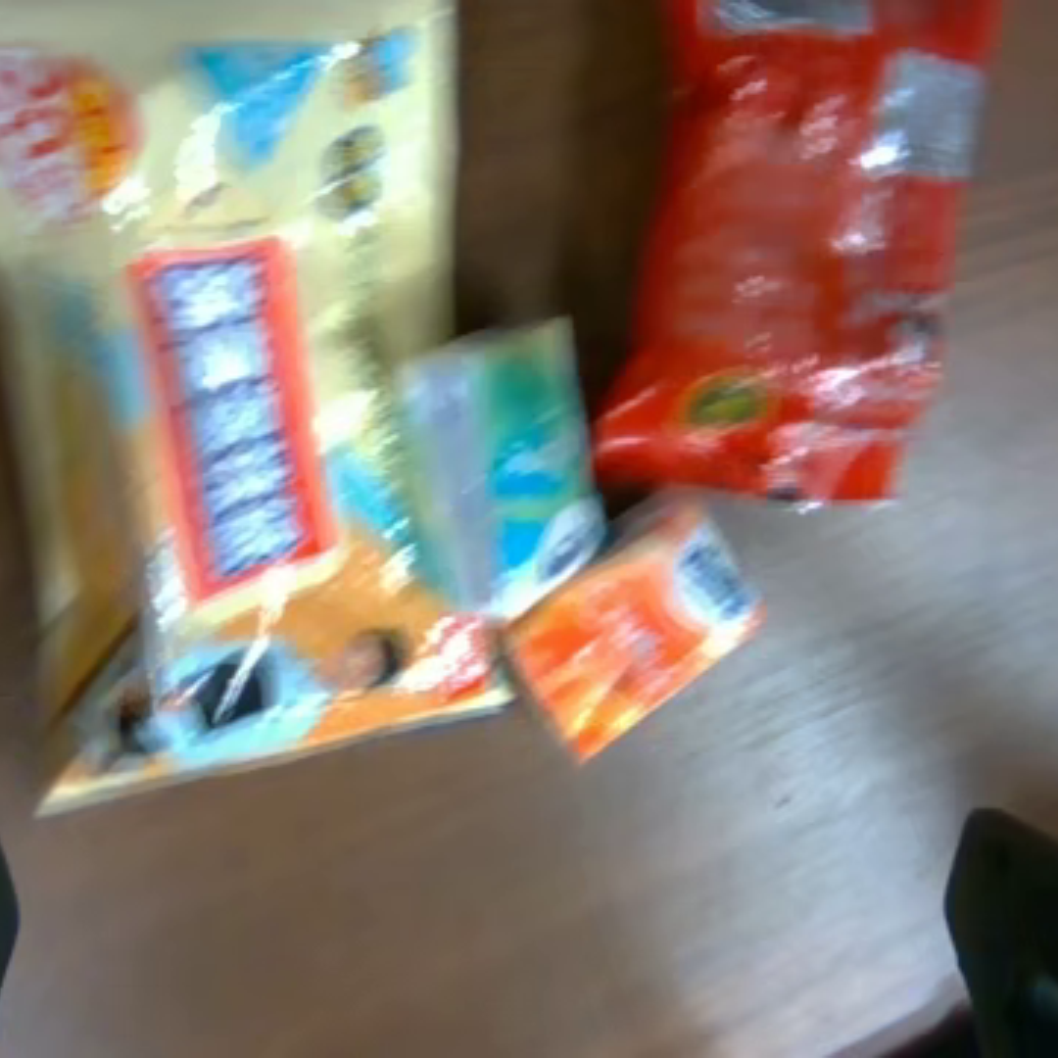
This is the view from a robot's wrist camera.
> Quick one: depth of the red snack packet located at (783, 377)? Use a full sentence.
Seen from the camera, the red snack packet located at (783, 377) lies at a depth of 28.4 centimeters.
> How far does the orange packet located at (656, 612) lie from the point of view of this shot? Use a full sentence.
The range from the camera to the orange packet located at (656, 612) is 29.2 centimeters.
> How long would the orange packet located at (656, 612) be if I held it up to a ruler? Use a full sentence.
A ruler laid along the orange packet located at (656, 612) would read about 7.4 centimeters.
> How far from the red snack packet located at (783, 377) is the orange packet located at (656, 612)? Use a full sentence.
The straight-line distance between the orange packet located at (656, 612) and the red snack packet located at (783, 377) is 8.0 centimeters.
